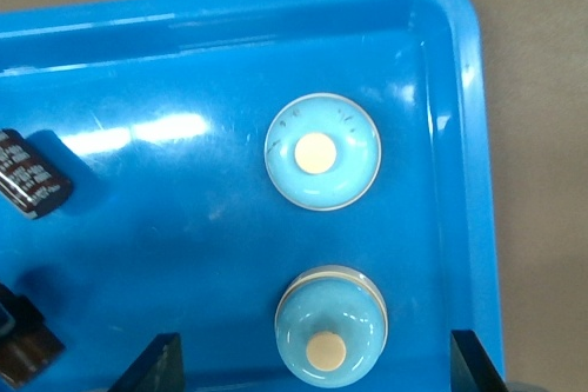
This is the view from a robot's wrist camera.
Give your best guess for how wide the light-blue bell is. Round it.
Answer: 0.06 m
